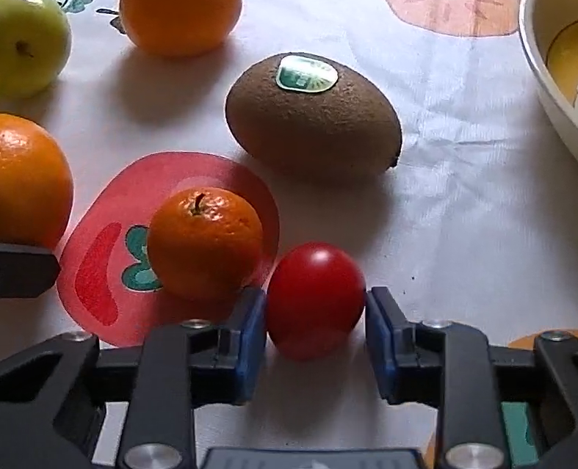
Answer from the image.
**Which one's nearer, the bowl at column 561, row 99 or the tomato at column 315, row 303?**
The tomato, I think.

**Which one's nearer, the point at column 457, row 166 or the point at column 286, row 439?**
The point at column 286, row 439, I think.

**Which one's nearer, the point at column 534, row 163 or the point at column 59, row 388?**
The point at column 59, row 388, I think.

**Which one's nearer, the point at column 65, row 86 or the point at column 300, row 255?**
The point at column 300, row 255, I think.

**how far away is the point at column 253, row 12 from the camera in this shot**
Maybe 26.7 cm.

